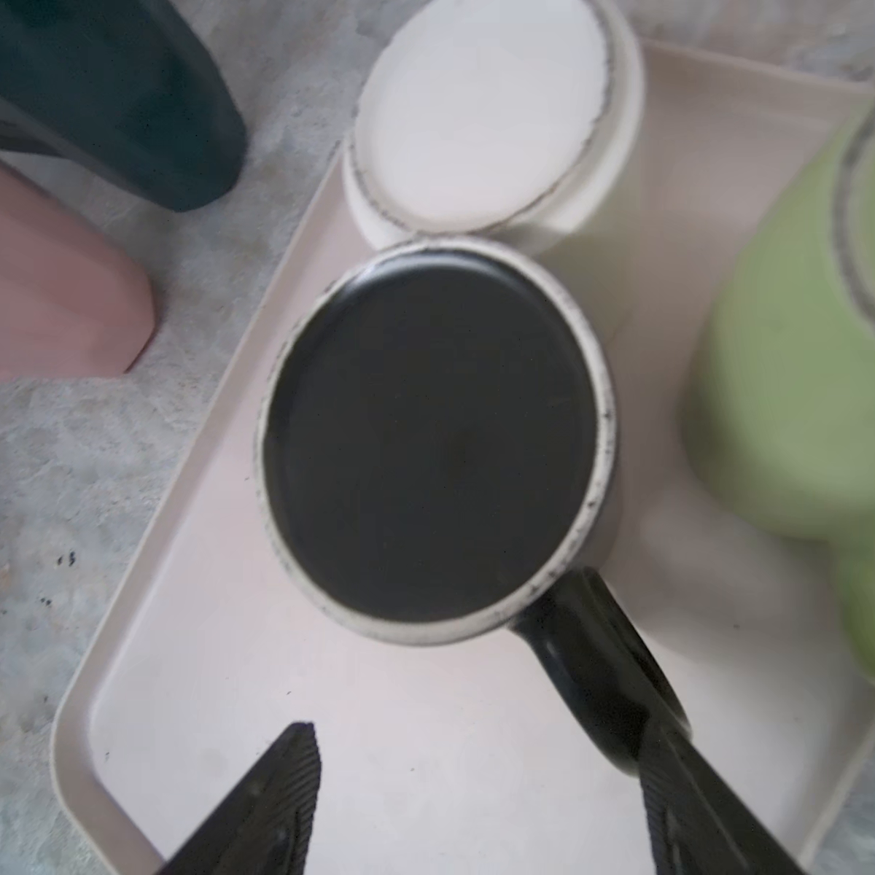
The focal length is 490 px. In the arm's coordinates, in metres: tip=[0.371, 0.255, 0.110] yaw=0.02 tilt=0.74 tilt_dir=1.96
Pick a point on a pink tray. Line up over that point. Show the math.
Pink tray: at (468, 779)
Where the gripper would land: (546, 674)
Offset right in the image ≈ -0.030 m
Offset up in the image ≈ -0.035 m
Image right, in the arm's axes = (cos(yaw), sin(yaw)) = (cos(0.02), sin(0.02)) = (1.000, 0.020)
Image up, in the arm's axes = (-sin(yaw), cos(yaw)) = (-0.020, 1.000)
Move = offset right × image right + offset up × image up = -0.030 × (1.000, 0.020) + (-0.035) × (-0.020, 1.000) = (-0.029, -0.036) m
New position = tip + move = (0.371, 0.255) + (-0.029, -0.036) = (0.342, 0.219) m
Length of the move = √((-0.029)² + (-0.036)²) = 0.046 m
Lined up already (within 0.02 m)? 0.046 ≥ 0.02, so no
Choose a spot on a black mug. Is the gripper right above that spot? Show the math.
Black mug: at (434, 450)
Where the gripper would land: (546, 674)
Offset right in the image ≈ -0.005 m
Offset up in the image ≈ 0.054 m
Image right, in the arm's axes = (cos(yaw), sin(yaw)) = (cos(0.02), sin(0.02)) = (1.000, 0.020)
Image up, in the arm's axes = (-sin(yaw), cos(yaw)) = (-0.020, 1.000)
Move = offset right × image right + offset up × image up = -0.005 × (1.000, 0.020) + 0.054 × (-0.020, 1.000) = (-0.006, 0.054) m
New position = tip + move = (0.371, 0.255) + (-0.006, 0.054) = (0.365, 0.309) m
Length of the move = √((-0.006)² + 0.054²) = 0.054 m
Lined up (within 0.02 m)? 0.054 ≥ 0.02, so no
